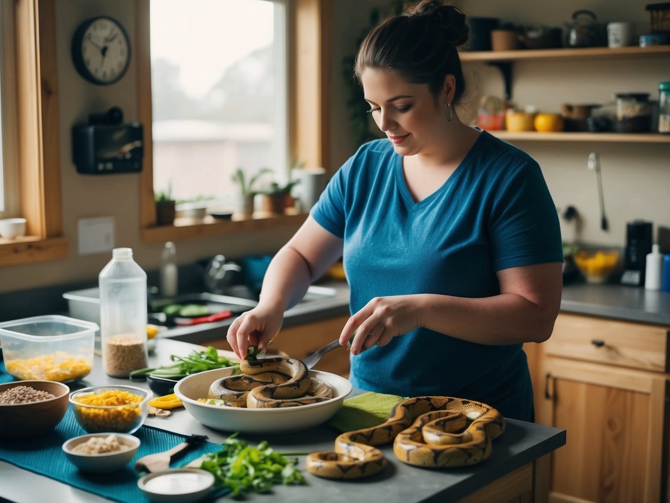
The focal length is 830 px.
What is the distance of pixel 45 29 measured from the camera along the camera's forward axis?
8.71 feet

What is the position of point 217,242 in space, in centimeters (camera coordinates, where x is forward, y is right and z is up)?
(343, -49, 4)

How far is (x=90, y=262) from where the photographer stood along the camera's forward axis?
293cm

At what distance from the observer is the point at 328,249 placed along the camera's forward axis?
83.7 inches

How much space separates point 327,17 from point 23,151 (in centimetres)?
160

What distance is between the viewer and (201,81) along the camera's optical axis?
3.48m

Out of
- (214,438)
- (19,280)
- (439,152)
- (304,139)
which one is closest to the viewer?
(214,438)

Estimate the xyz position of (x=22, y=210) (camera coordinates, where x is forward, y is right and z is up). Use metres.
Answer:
(2.80, -1.05, 0.14)

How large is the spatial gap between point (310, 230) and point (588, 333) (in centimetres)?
147

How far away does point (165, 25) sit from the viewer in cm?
330

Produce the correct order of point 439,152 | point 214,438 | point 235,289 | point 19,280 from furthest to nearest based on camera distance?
point 235,289 → point 19,280 → point 439,152 → point 214,438

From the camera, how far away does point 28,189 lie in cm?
276

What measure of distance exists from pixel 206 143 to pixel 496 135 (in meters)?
1.27

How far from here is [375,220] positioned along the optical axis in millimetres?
1937

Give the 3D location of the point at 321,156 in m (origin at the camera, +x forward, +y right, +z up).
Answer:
(3.84, -0.06, 0.44)

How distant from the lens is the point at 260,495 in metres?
1.28

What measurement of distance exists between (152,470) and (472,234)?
0.82 m

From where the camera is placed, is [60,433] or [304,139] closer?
[60,433]

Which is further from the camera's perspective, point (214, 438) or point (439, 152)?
point (439, 152)

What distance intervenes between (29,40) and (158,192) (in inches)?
31.3

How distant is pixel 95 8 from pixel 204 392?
1663 millimetres

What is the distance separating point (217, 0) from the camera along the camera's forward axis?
3523 mm

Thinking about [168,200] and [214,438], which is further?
[168,200]
